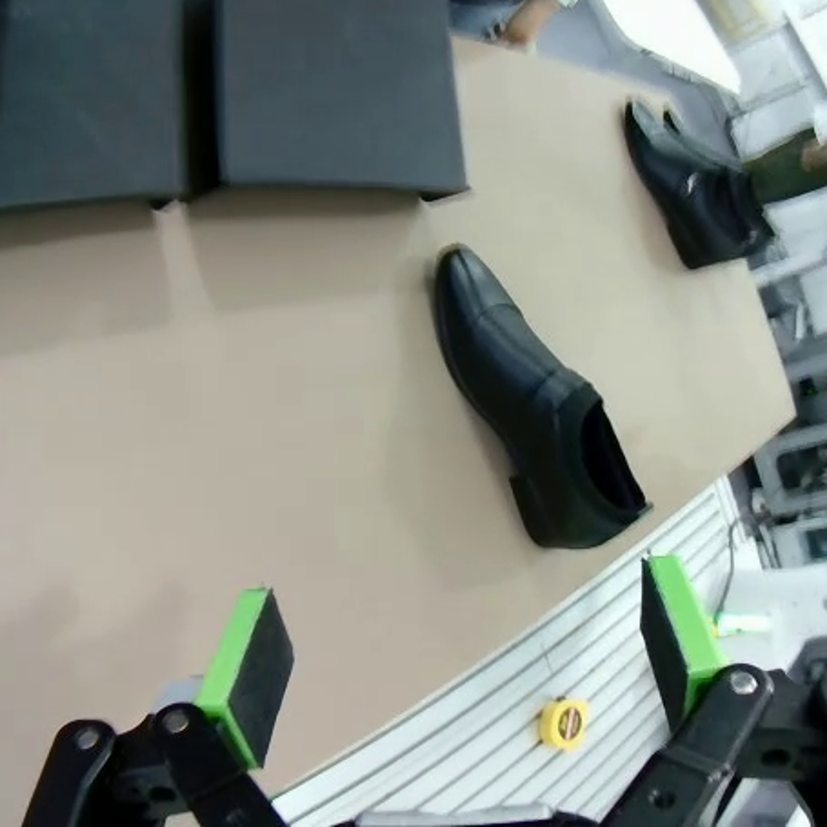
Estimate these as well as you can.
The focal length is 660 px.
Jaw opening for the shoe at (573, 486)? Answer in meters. 0.083 m
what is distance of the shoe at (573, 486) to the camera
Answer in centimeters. 48.6 cm
